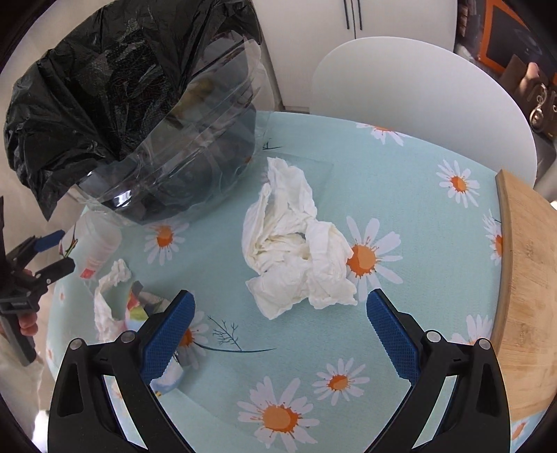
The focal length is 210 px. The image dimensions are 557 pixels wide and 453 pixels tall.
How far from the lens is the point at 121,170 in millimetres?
97

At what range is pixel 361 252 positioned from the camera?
151 millimetres

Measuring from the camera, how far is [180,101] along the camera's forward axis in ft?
0.297

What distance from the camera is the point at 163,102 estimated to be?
8.3 cm

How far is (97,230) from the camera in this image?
0.586ft

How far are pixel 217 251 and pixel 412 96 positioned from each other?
0.338 metres

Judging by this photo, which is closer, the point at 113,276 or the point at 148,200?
the point at 148,200

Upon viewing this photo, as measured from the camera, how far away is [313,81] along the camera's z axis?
27.5 centimetres

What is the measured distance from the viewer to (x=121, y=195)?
0.383 ft

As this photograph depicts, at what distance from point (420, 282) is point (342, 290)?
0.223 ft

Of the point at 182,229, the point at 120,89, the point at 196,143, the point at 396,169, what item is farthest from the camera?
the point at 182,229

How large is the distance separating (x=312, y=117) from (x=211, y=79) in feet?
0.504

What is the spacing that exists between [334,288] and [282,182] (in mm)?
79

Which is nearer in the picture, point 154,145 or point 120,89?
point 120,89

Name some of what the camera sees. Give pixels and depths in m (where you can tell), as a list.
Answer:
- wooden cutting board (525,278)
- larger crumpled tissue (295,239): 0.129 m

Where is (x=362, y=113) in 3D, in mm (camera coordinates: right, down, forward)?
(134, -187, 281)

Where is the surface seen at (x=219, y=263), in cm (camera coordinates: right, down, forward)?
(-4.8, 2.6, 17.3)

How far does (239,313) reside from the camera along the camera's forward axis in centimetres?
15.3
